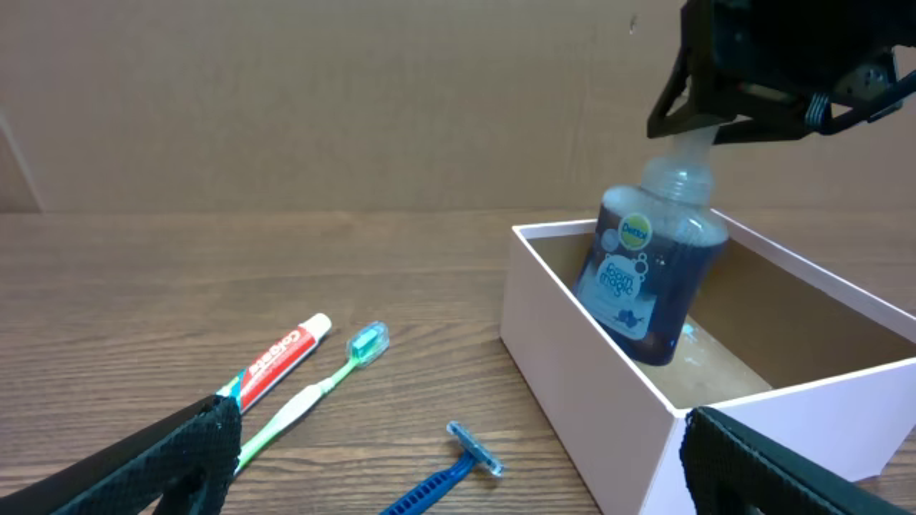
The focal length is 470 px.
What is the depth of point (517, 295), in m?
0.342
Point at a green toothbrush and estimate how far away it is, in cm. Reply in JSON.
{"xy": [367, 345], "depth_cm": 35.1}
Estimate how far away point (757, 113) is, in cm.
21.8
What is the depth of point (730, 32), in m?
0.199
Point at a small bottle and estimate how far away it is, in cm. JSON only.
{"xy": [660, 231], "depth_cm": 26.8}
